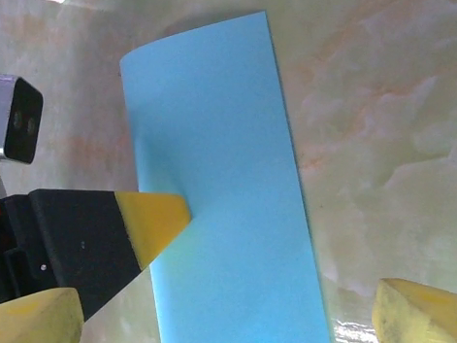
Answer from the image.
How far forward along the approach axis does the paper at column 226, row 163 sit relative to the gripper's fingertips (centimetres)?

10.7 centimeters ahead.

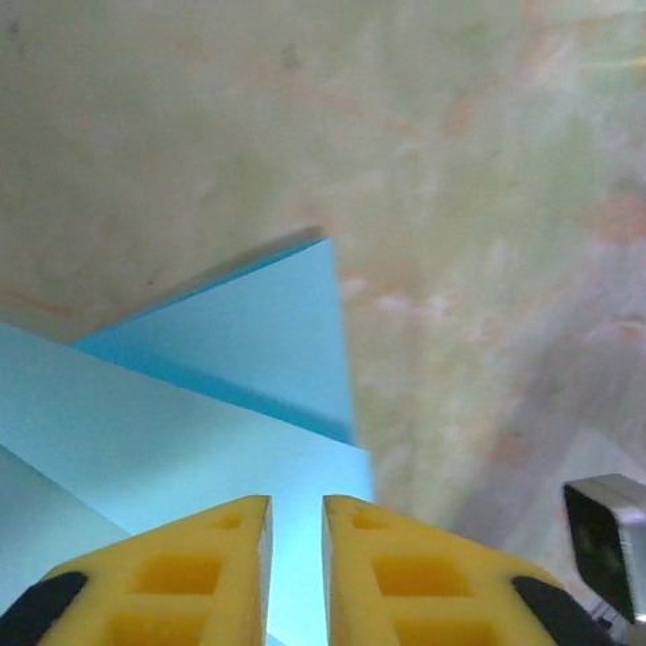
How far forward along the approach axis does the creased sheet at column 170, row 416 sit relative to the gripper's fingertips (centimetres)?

1.6 centimeters ahead.

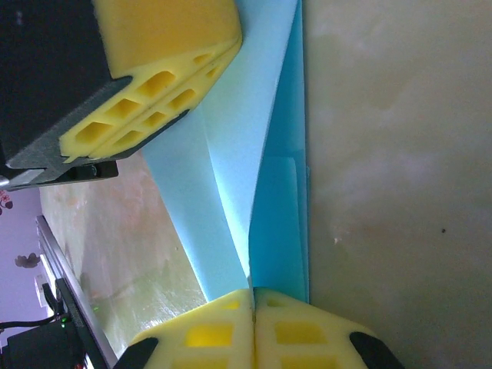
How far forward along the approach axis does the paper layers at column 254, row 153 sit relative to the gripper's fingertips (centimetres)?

1.5 centimeters ahead.

